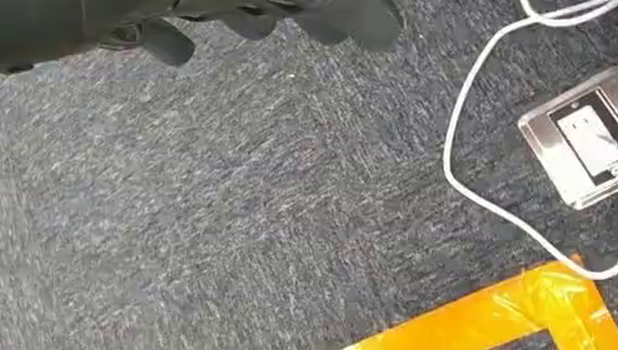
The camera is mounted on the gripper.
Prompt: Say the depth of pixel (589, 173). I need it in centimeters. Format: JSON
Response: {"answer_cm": 51.8}

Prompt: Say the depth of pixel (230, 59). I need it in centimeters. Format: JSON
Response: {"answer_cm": 70.0}

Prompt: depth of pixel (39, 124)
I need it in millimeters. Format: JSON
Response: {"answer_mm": 820}

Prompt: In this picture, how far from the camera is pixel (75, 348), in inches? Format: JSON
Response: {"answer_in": 28.9}

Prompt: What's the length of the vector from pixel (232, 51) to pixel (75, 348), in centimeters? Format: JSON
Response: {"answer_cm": 47.1}

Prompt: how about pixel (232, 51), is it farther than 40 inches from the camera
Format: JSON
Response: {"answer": false}

